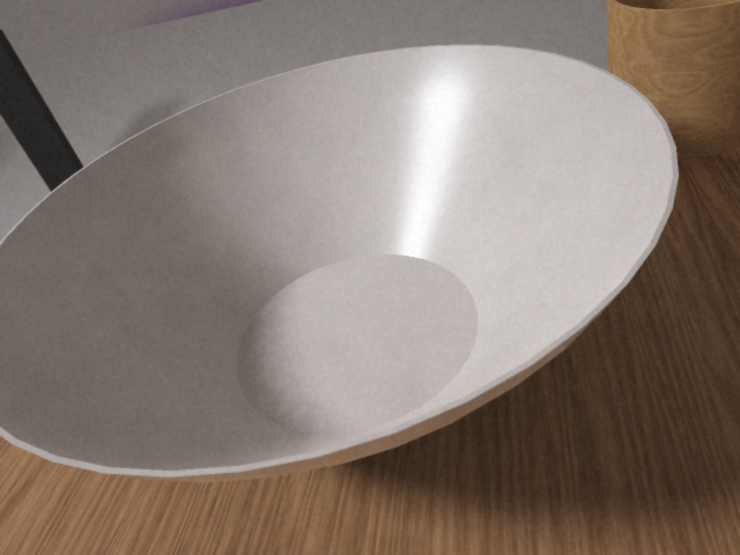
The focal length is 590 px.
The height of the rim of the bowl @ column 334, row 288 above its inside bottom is 8.4 centimeters.
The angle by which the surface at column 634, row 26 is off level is 89°.
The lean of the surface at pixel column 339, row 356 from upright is 90°.
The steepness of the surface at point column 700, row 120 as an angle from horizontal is 87°.
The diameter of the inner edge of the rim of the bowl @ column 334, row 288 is 25.4 centimeters.
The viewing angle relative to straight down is 53°.
